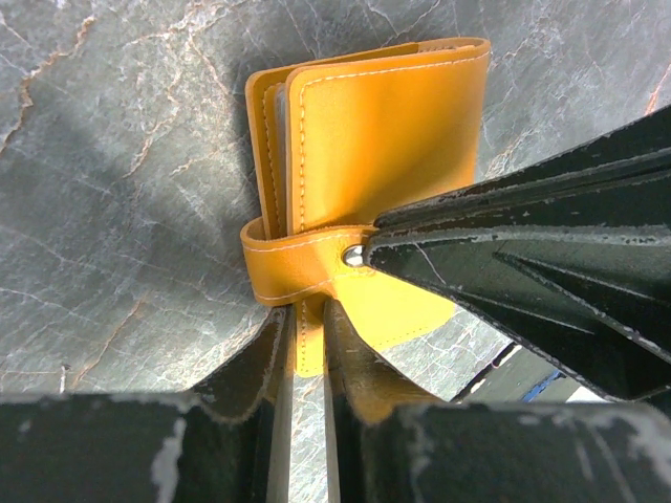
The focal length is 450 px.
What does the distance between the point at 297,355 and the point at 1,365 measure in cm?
8.0

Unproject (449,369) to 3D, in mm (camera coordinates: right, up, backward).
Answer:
(59, -61, -239)

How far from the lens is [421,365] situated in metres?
0.222

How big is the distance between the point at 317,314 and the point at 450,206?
0.045 metres

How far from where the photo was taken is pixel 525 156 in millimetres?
196

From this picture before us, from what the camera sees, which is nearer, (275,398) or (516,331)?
(275,398)

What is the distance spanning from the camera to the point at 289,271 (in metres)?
0.127

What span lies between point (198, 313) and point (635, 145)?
0.393ft

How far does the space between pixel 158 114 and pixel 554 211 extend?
0.093 meters

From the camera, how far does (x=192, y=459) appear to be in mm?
31

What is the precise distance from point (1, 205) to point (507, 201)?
115 millimetres

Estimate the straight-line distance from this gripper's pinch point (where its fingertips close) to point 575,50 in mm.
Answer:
148

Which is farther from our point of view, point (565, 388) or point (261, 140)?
point (565, 388)

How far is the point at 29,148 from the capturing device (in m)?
0.095

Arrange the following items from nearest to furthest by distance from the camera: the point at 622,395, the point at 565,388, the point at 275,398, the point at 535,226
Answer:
the point at 275,398 → the point at 535,226 → the point at 622,395 → the point at 565,388

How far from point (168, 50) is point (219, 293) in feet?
0.230

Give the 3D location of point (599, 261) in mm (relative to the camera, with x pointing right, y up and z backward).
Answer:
(59, -2, -105)

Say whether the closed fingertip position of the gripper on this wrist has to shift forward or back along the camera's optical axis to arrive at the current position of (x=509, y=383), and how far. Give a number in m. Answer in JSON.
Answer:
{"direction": "forward", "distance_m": 0.134}

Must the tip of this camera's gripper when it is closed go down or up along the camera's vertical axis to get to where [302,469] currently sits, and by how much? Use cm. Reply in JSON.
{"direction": "down", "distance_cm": 8.0}

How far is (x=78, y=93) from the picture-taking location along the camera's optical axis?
3.79 inches

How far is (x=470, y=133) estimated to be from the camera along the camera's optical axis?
0.142 m

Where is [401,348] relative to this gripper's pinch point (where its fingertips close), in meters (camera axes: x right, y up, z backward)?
(0.039, -0.025, -0.057)

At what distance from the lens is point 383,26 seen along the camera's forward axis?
0.132 m

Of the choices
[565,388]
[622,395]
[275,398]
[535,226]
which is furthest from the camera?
[565,388]

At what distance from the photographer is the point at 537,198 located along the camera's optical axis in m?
0.103

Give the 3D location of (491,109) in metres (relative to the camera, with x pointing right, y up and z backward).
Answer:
(0.058, 0.053, -0.171)

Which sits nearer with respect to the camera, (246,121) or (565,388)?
(246,121)
